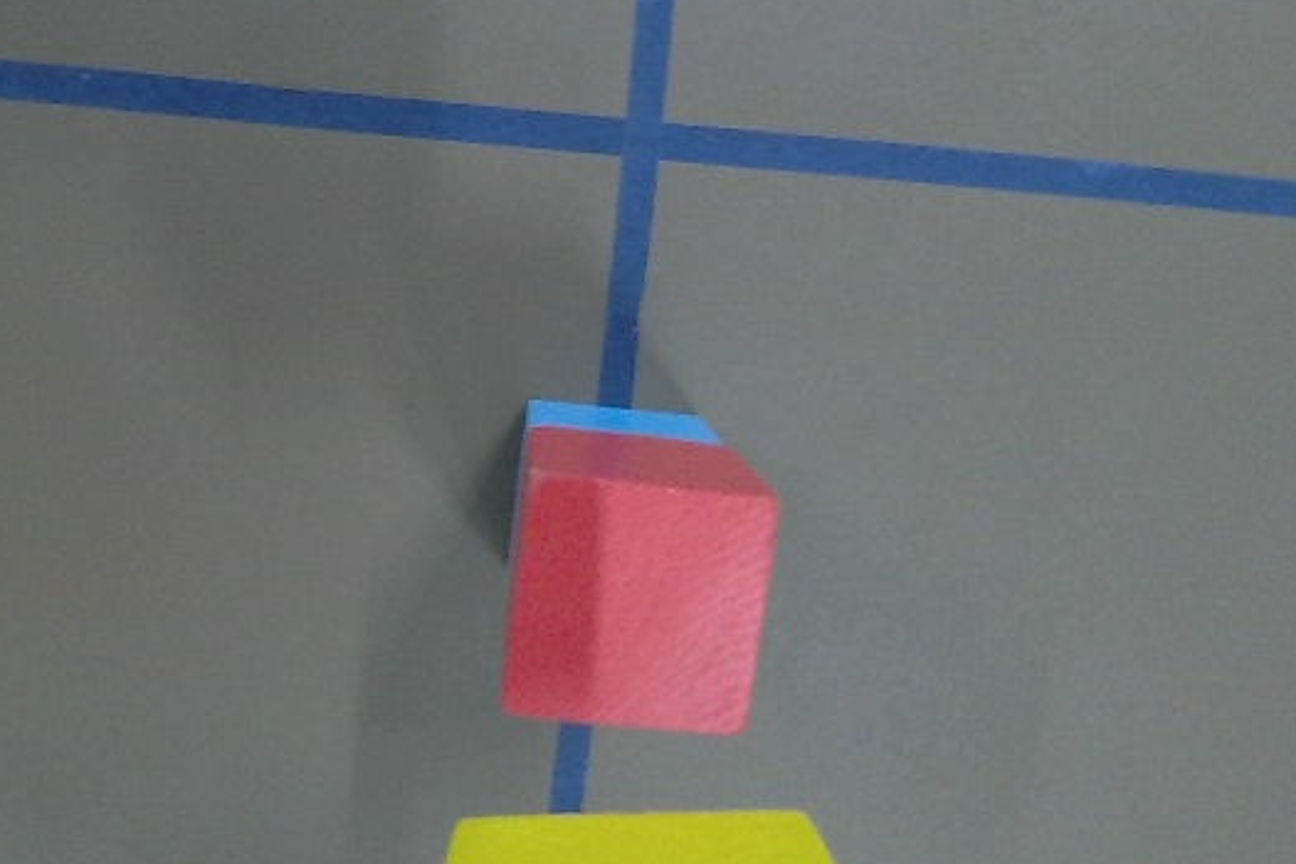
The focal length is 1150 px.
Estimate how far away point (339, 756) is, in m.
0.313
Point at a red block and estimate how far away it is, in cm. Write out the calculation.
Location: (645, 534)
Edges: (515, 569), (765, 594)
Apparent span = sqrt((765 - 515)^2 + (594 - 569)^2) = 251 px
Real span: about 4.8 cm
Distance = focal length * real span / apparent span = 1150 * 4.8 / 251 = 22.0 cm
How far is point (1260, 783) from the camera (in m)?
0.328
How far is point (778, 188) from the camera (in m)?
0.295
